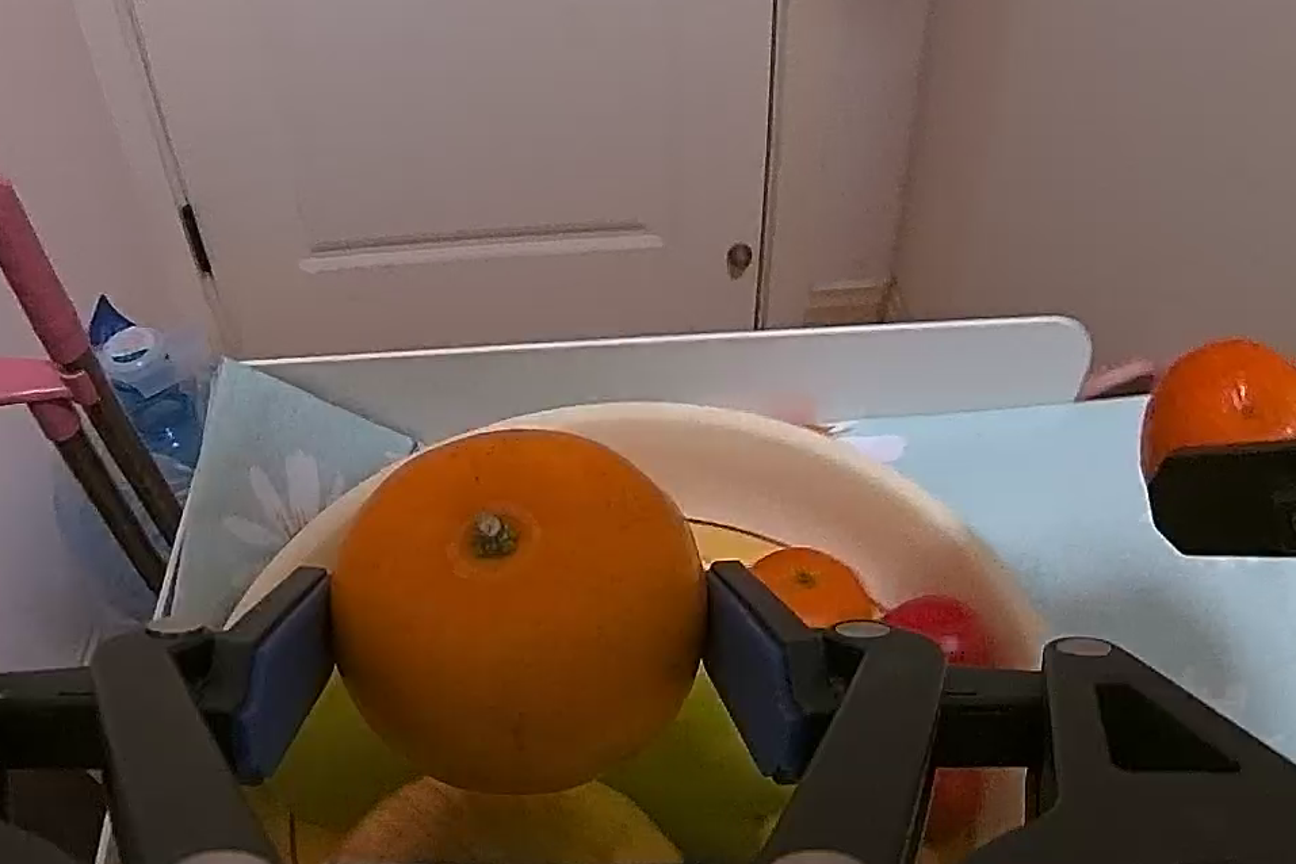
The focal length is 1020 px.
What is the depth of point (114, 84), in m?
1.164
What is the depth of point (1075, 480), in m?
0.285
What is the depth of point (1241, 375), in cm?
15.0
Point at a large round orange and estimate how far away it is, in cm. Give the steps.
Position in the image: (520, 584)
Edge pixels: (331, 612), (703, 612)
Apparent size = 703 - 331 = 372 px
Real size ≈ 5.2 cm
Distance = focal length × real size / apparent size = 1020 × 5.2 / 372 = 14.3 cm
